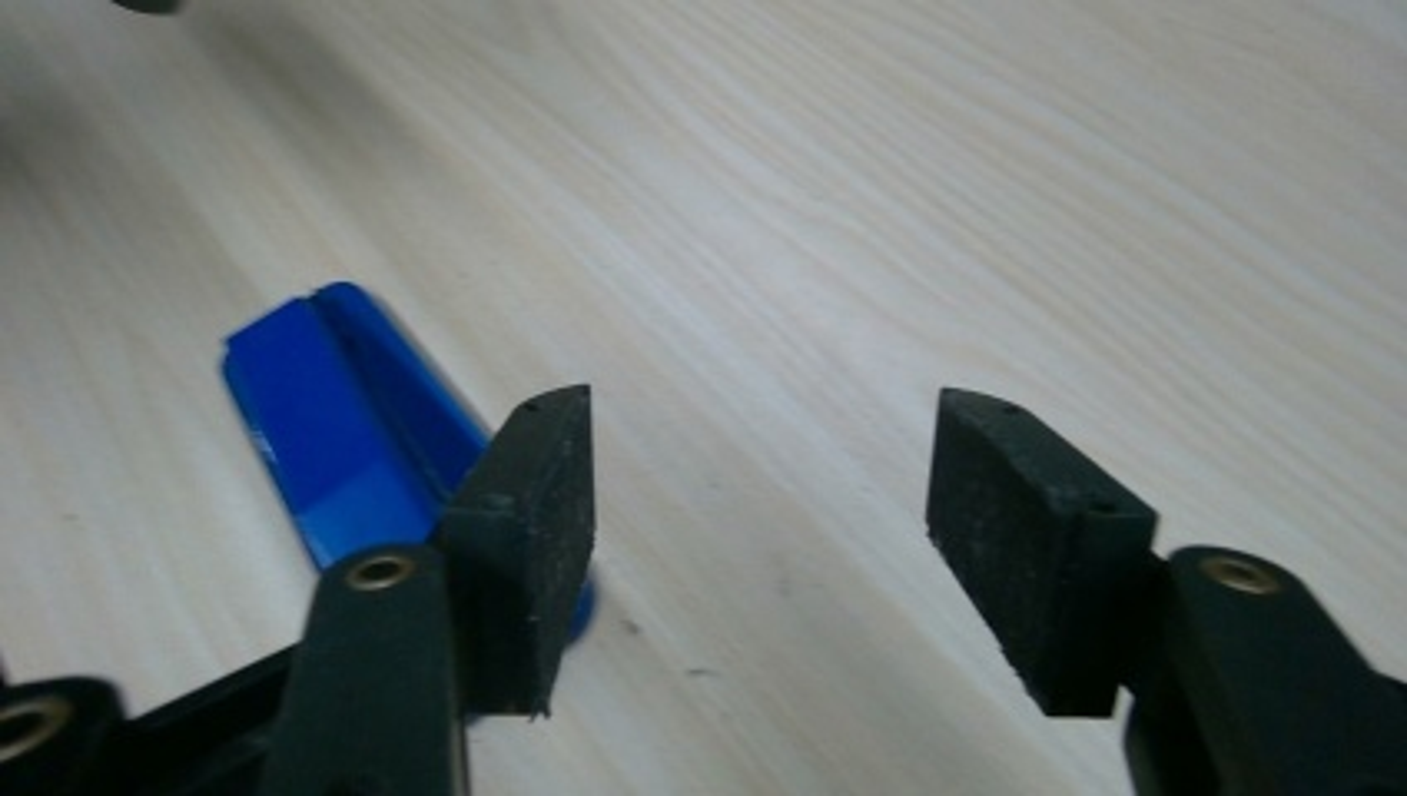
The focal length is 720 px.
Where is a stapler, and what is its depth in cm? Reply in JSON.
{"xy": [356, 436], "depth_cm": 19.9}
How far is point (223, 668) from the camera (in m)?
0.189
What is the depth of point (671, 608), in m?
0.193
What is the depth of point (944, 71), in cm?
26.9
